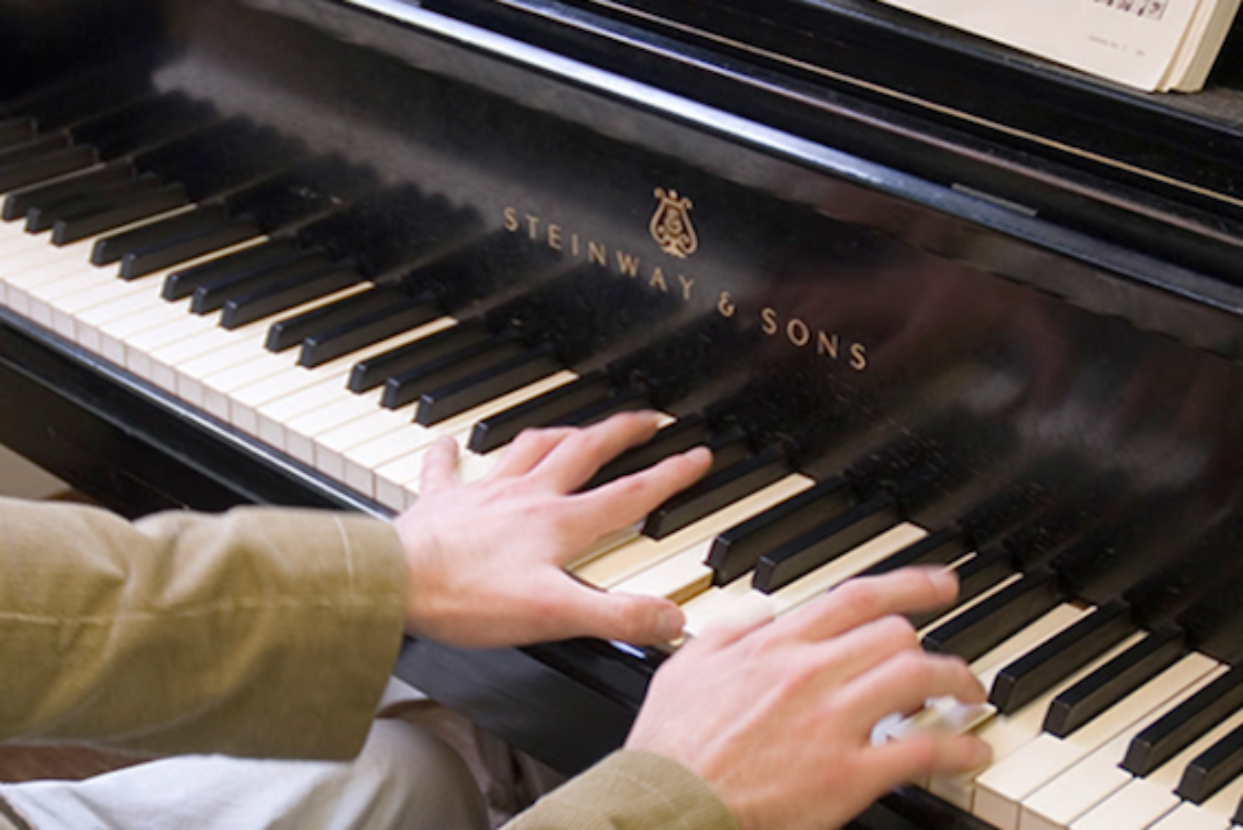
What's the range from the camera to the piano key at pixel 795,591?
roughly 1.37 m
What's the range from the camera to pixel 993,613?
roughly 1.33 m
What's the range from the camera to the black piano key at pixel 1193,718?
roughly 1.27 m
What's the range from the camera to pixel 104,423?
roughly 1.63 m
